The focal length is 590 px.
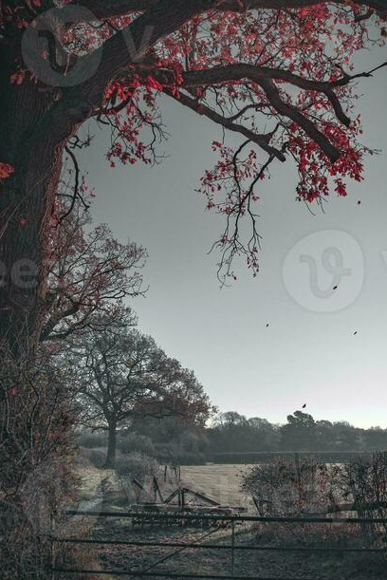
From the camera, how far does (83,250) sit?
1450 centimetres

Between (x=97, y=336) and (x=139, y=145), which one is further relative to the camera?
(x=97, y=336)

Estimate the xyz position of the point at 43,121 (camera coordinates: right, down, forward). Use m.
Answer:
(-2.30, -2.60, 9.30)

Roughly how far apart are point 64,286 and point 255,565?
7425 mm

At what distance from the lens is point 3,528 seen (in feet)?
22.0

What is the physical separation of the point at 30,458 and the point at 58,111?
5094mm

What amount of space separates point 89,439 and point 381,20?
4184cm

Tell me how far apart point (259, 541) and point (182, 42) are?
39.8 ft

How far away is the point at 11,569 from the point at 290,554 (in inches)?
364

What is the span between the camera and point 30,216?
29.8 feet

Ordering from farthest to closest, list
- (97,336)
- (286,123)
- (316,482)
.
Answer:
(97,336), (316,482), (286,123)

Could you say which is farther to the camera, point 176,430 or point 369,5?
point 176,430

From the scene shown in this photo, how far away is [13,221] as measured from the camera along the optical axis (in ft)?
29.5

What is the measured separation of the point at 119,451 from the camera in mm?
40336

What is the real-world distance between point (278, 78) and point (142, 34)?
7.61ft

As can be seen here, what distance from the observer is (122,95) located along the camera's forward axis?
956 cm

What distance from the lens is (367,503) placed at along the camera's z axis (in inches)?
508

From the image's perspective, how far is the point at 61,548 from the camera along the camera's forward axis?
319 inches

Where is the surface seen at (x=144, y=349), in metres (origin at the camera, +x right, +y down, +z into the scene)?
(-2.97, 3.69, 36.98)

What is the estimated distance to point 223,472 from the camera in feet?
106

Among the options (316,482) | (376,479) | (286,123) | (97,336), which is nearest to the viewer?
(286,123)

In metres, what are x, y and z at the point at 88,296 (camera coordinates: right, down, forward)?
(-2.36, 0.15, 13.67)
